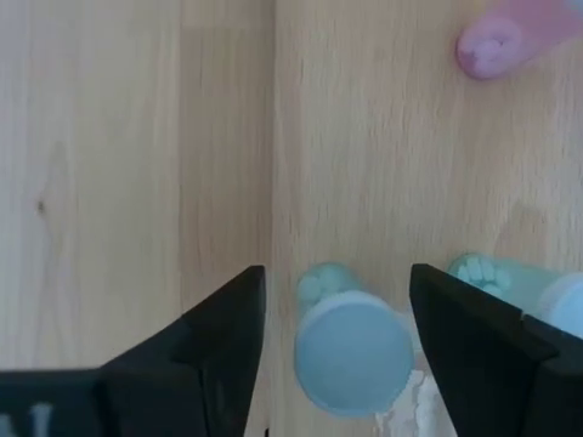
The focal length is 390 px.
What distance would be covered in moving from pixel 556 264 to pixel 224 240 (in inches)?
5.46

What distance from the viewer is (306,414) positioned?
0.479 ft

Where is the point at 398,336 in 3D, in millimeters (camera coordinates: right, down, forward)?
(23, 26, 85)

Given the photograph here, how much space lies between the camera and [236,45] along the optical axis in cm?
18.4

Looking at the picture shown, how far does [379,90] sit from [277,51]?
1.54 inches

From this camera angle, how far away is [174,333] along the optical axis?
0.068 metres

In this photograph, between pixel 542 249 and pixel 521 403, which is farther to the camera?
pixel 542 249

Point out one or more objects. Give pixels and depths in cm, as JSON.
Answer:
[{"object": "green bottle", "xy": [347, 346], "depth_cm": 8.5}]

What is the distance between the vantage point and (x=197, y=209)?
0.188 meters

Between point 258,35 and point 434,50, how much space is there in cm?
8.4

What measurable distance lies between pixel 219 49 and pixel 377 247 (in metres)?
0.118

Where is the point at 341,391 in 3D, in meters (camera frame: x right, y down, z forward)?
(0.011, 0.037, 0.084)

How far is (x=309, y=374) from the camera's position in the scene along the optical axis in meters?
0.084

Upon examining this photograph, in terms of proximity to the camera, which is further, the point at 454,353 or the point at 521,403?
the point at 454,353

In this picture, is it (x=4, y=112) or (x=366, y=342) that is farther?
(x=4, y=112)

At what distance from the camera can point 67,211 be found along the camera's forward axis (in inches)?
7.45

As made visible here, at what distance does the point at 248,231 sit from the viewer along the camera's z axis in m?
0.188

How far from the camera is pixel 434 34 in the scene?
140 millimetres
